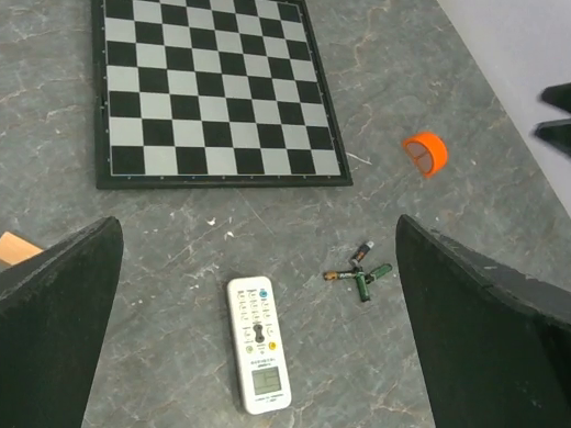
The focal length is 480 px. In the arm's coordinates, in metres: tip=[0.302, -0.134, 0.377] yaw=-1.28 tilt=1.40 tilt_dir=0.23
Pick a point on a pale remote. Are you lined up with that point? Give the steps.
Pale remote: pixel (254, 317)
Where the gripper would land if lowered straight down: (124, 361)
Offset right in the picture ≈ 0.122 m
Offset up in the picture ≈ 0.044 m
Picture right, in the arm's axes = (cos(yaw), sin(yaw)) = (cos(-1.28), sin(-1.28)) = (0.287, -0.958)
Picture up, in the arm's axes = (-sin(yaw), cos(yaw)) = (0.958, 0.287)
Move = offset right · picture right + offset up · picture up = 0.122 · (0.287, -0.958) + 0.044 · (0.958, 0.287) = (0.077, -0.104) m
Goal = tip + move = (0.302, -0.134) + (0.077, -0.104) = (0.379, -0.238) m
Length of the move = √(0.077² + (-0.104)²) = 0.129 m
Lined up (within 0.02 m)? 0.129 ≥ 0.02, so no
